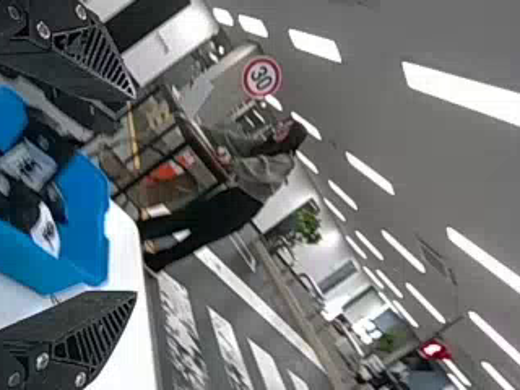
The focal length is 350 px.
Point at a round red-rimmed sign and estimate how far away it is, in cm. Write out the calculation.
Location: (262, 75)
Endpoints: (242, 76), (281, 76)
Apparent size = 281 - 242 = 39 px
Physical size ≈ 44.3 cm
Distance from the camera = focal length × physical size / apparent size = 350 × 44.3 / 39 = 397.6 cm
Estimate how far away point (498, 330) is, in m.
4.851
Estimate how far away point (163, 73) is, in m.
7.088
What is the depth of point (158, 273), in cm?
283.4
